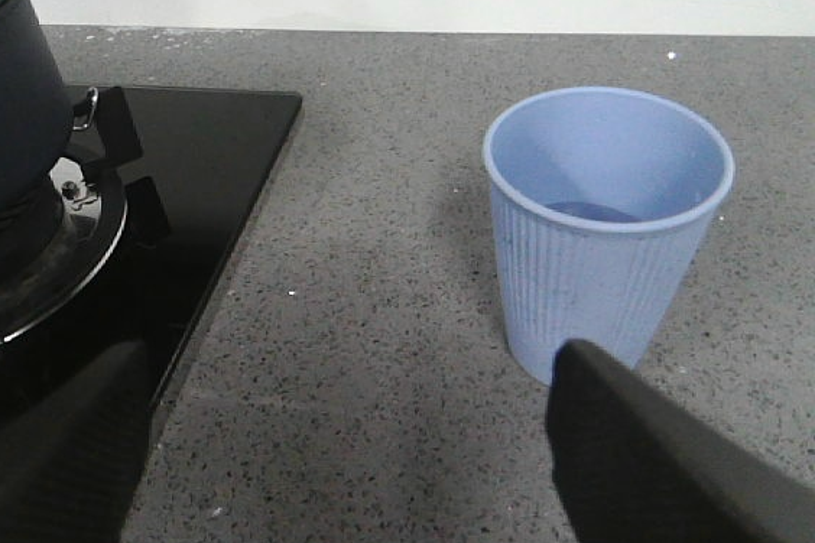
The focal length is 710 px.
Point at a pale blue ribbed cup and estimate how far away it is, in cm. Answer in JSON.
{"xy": [610, 178], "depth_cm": 29.2}
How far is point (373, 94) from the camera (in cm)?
48.0
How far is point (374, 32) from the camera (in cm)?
54.1
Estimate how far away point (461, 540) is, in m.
0.26
